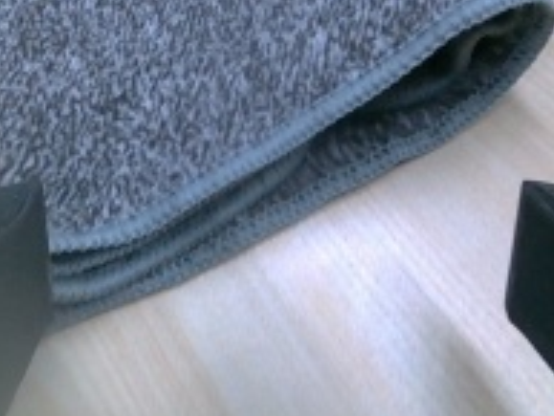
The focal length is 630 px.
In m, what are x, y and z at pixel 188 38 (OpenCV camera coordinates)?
(-0.022, -0.041, 0.147)

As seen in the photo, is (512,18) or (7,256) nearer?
(7,256)

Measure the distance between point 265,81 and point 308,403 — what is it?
67 mm

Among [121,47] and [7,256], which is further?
[121,47]

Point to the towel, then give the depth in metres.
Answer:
[193,18], 0.149 metres

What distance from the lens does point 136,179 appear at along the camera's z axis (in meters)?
0.132

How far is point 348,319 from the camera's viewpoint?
0.431 feet

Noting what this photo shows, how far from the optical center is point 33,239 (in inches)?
3.32

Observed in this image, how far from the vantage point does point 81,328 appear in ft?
0.437

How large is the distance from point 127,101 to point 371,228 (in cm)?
6.2

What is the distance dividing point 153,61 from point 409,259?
0.074 m

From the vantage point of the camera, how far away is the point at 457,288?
13.3 cm

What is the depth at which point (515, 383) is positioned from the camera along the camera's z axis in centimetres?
12.4

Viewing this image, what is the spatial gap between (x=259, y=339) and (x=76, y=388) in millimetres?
39

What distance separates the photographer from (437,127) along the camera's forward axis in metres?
0.149

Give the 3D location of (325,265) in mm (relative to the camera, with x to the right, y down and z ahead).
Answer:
(10, 12, 137)

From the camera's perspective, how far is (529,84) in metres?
0.157
